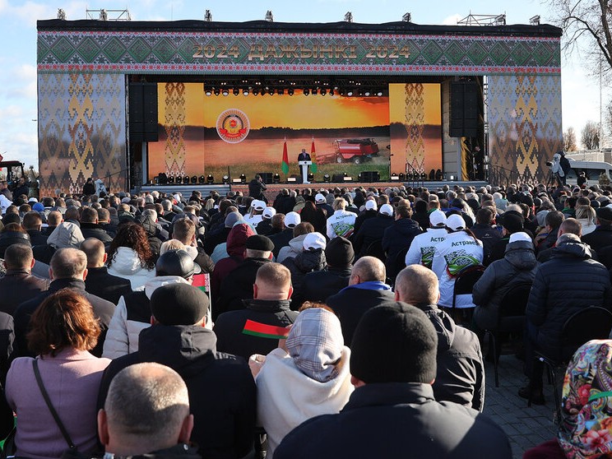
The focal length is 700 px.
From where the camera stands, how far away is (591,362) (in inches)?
90.0

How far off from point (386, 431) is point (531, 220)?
28.1 feet

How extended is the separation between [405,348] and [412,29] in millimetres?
24247

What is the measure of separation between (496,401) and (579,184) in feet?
53.5

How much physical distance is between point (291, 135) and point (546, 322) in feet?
78.8

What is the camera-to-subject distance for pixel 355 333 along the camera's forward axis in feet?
7.28

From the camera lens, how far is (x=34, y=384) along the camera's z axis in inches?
120

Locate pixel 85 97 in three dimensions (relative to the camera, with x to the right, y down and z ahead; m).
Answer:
(-7.47, -4.46, 23.74)

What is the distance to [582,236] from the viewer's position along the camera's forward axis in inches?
308

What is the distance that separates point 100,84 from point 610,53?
18.8 meters

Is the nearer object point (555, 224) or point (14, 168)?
point (555, 224)

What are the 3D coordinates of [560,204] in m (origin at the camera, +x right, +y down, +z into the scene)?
(4.60, -0.45, 12.77)

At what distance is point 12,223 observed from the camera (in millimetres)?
7605

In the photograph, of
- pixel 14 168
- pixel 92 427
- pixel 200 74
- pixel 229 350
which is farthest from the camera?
pixel 14 168

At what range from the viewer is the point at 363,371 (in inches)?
83.4

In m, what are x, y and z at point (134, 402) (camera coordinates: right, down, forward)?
(-0.49, 0.50, 2.01)

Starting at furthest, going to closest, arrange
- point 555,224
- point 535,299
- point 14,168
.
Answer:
point 14,168 > point 555,224 > point 535,299

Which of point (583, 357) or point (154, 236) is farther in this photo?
point (154, 236)

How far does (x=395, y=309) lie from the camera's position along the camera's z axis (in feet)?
7.19

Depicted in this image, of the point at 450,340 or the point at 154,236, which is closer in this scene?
the point at 450,340

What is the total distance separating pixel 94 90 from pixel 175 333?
73.5 feet

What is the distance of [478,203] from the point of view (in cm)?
1237

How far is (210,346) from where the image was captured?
9.96 feet
